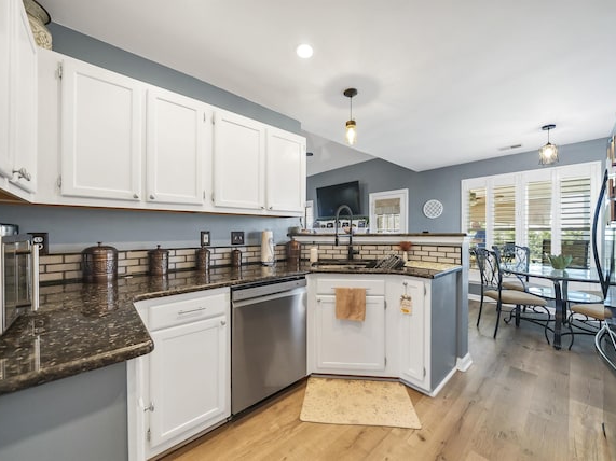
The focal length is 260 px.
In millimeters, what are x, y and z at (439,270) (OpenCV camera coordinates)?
(998, 307, 1961)

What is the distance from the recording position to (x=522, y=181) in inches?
166

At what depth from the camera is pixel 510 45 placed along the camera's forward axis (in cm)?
177

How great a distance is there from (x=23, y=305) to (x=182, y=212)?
116 centimetres

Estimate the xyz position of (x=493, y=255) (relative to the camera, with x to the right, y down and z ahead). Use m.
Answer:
(2.46, 0.34, 3.41)

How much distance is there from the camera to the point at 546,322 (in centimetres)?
332

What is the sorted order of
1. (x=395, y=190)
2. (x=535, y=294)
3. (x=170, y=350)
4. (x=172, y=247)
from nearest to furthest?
(x=170, y=350)
(x=172, y=247)
(x=535, y=294)
(x=395, y=190)

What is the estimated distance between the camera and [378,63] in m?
2.01

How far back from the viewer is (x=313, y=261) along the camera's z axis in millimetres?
2562

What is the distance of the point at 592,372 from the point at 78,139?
14.0 ft

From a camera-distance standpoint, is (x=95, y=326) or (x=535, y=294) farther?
(x=535, y=294)

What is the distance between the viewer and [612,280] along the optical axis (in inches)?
45.6

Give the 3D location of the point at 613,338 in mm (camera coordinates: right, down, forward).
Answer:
(1380, 490, 1152)

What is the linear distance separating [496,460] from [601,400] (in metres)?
1.23

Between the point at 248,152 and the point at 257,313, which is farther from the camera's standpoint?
the point at 248,152

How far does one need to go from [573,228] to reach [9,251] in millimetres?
5681

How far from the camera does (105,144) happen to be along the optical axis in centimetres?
160

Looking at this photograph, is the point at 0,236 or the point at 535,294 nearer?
the point at 0,236

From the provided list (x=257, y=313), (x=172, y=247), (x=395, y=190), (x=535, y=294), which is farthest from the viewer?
(x=395, y=190)

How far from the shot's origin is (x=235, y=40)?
71.1 inches

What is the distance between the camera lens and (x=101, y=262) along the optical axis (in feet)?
5.58

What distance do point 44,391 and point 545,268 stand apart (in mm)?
4607

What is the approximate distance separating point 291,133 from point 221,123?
90cm
